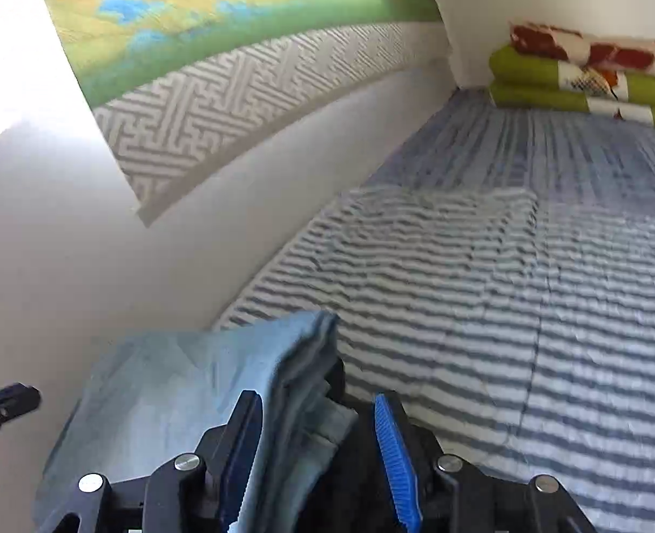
Operator: Which is at less depth: the point at (356, 213) or the point at (80, 182)?
Robot: The point at (80, 182), it seems.
Operator: how far away is the point at (149, 137) from the camera in this shot
Give it in centimetres.
Robot: 33.8cm from the camera.
Operator: Need depth of the point at (380, 107) from the camera. Give it in centimetres.
Robot: It's roughly 79.2cm from the lens.
Operator: what is distance of the point at (539, 170) to the camera
Give it in centimetres.
Robot: Roughly 53.7cm from the viewpoint.
Operator: Work out how far the point at (243, 442) is from the camera's viewpoint. Give it in centimetres.
Robot: Estimated at 8.4cm.
Operator: What's the distance from my viewpoint to the point at (88, 91)? Give it in centimetres.
Robot: Close to 27.3cm.
